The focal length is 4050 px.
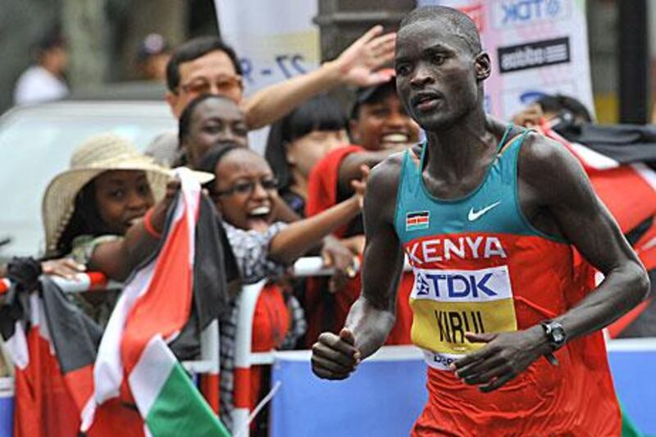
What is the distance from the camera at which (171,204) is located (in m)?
14.3

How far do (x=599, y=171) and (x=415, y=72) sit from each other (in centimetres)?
385

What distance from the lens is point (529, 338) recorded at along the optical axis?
1109cm

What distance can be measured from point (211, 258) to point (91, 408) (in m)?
0.75

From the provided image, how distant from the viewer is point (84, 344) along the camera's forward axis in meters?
14.3

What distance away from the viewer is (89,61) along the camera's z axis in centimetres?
4816

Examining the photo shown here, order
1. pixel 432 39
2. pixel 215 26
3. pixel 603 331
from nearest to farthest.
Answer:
pixel 432 39, pixel 603 331, pixel 215 26

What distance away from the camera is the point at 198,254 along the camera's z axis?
47.2 feet

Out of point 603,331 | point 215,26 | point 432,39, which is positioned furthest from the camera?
point 215,26

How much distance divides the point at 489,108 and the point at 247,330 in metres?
3.13

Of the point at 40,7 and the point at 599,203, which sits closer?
the point at 599,203

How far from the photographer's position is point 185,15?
49.2 m

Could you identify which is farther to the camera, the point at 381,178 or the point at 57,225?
the point at 57,225

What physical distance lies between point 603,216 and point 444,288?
56cm

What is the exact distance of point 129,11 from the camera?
166 feet

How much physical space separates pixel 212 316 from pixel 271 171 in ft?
6.79

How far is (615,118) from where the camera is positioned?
32.9 m

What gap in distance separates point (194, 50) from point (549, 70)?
1703mm

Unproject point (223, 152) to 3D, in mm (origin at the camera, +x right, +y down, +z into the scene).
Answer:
(-409, -260, 15820)

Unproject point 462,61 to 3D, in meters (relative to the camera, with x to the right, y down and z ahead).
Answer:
(0.39, -0.45, 11.59)

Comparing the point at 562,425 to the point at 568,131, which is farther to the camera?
the point at 568,131

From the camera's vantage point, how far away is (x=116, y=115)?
23.7m

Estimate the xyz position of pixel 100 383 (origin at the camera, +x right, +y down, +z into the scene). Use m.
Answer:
(-0.79, 0.57, 13.99)
